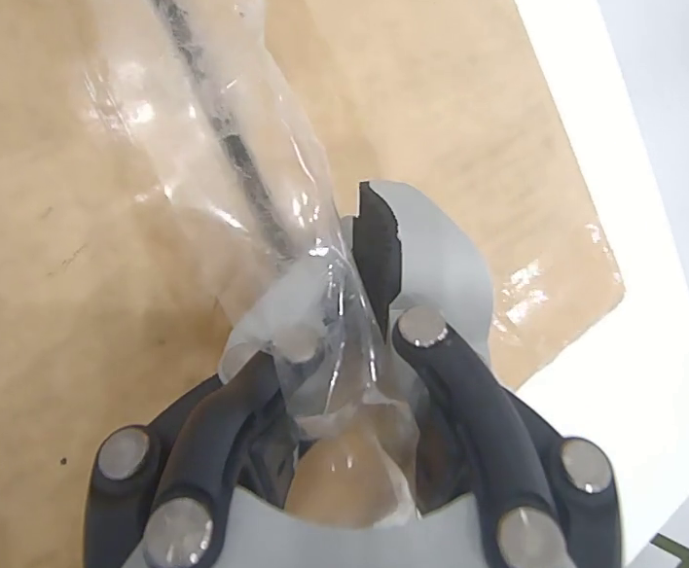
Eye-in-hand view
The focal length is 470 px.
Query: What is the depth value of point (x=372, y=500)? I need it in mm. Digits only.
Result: 138
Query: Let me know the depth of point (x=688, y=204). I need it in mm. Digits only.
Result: 1435
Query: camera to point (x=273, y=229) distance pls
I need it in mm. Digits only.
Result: 121
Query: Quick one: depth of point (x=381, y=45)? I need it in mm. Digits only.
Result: 136
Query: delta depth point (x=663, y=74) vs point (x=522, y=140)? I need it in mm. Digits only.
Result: 1205
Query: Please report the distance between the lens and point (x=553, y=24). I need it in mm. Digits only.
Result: 375
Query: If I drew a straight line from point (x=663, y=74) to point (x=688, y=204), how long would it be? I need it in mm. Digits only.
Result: 438
